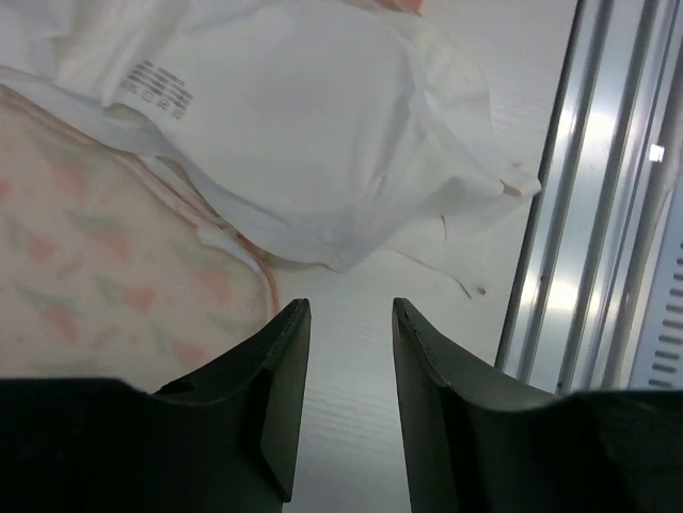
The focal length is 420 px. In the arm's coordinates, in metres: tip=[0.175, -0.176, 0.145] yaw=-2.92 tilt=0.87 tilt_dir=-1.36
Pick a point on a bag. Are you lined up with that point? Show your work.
Bag: pixel (326, 122)
Spot straight below the gripper: (350, 285)
Offset right in the image ≈ -0.013 m
Offset up in the image ≈ 0.096 m
Image right, in the arm's axes = (cos(yaw), sin(yaw)) = (cos(-2.92), sin(-2.92)) = (-0.976, -0.220)
Image up, in the arm's axes = (-sin(yaw), cos(yaw)) = (0.220, -0.976)
Move = offset right · image right + offset up · image up = -0.013 · (-0.976, -0.220) + 0.096 · (0.220, -0.976) = (0.034, -0.091) m
Target = tip + move = (0.175, -0.176) + (0.034, -0.091) = (0.209, -0.267) m
Distance to move = √(0.034² + (-0.091)²) = 0.097 m
Lined up (within 0.02 m)? 0.097 ≥ 0.02, so no
